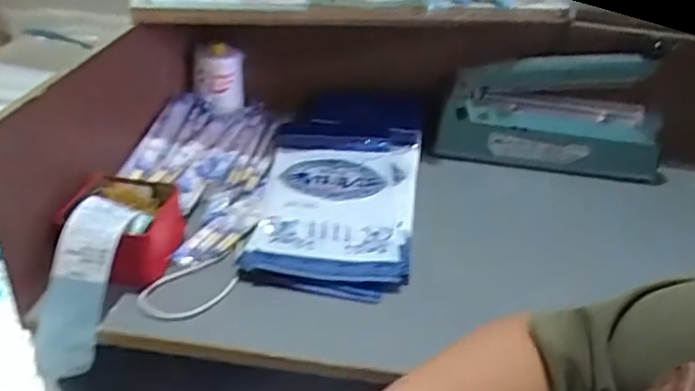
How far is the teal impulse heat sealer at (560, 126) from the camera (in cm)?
89.4
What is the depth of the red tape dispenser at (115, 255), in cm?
60.5
